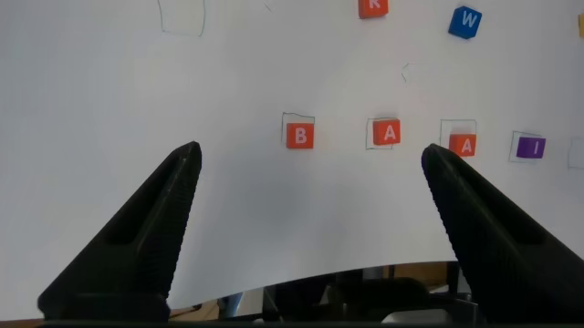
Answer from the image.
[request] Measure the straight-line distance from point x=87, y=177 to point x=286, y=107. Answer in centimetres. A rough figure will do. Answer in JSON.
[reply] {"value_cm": 23}
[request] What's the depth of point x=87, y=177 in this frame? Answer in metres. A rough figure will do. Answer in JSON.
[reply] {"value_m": 0.31}
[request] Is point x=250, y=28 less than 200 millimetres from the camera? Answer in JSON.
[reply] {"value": false}
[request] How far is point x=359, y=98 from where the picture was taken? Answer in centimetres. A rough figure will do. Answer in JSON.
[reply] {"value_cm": 36}
